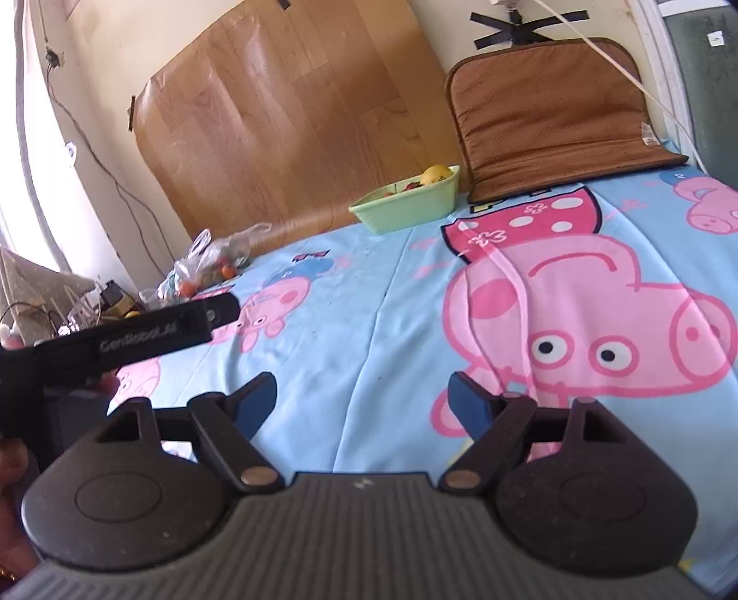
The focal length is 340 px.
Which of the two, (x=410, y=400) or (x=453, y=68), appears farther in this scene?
(x=453, y=68)

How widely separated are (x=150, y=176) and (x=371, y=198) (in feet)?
2.16

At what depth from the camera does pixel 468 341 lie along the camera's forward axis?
0.767 feet

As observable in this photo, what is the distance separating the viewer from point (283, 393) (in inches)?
10.67

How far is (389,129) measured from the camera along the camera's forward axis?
583 millimetres

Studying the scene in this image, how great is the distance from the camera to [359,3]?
1.448ft

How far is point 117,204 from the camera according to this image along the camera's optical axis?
78.9 cm

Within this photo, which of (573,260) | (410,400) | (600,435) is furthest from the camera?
(573,260)

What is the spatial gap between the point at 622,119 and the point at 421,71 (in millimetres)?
373

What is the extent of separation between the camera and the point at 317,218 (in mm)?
725

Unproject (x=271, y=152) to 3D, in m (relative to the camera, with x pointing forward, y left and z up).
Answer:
(0.665, 0.191, 0.307)

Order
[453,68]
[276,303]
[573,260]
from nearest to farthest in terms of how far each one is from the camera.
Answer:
[573,260], [276,303], [453,68]

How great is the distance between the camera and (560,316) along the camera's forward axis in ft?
0.68

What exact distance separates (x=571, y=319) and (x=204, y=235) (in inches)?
28.87

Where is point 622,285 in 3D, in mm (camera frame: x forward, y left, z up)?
(198, -191, 9)

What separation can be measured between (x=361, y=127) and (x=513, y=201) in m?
0.33

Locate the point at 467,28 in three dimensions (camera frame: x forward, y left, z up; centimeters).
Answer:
(43.7, -18.2, 46.3)

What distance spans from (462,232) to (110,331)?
36.9 cm

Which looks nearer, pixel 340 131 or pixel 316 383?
pixel 316 383

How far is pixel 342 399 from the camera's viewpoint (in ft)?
0.78

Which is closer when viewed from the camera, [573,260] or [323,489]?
[323,489]

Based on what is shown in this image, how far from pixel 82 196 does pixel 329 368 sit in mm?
951

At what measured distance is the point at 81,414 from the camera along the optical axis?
0.389 feet
